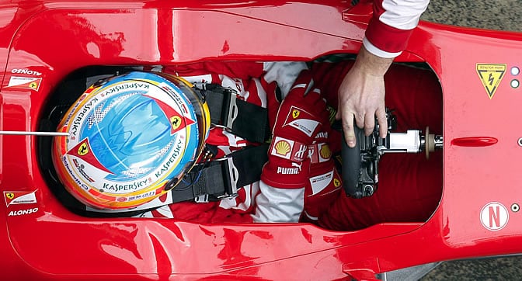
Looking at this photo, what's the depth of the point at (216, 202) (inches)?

The camera is 74.0 inches from the point at (216, 202).

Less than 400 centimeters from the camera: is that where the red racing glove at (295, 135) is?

yes

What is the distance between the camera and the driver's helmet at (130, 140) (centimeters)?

It's 161.9 centimeters away.

